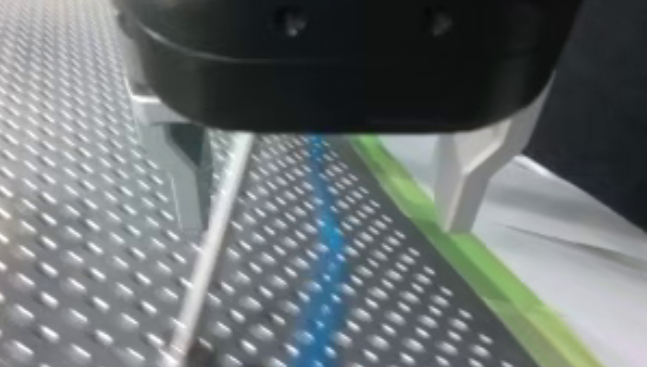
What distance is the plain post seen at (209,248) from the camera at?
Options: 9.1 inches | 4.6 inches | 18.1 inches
9.1 inches

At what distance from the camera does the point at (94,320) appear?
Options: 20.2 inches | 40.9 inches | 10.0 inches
10.0 inches

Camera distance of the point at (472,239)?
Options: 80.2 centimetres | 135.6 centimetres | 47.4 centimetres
47.4 centimetres

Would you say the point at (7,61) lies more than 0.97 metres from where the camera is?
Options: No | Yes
No

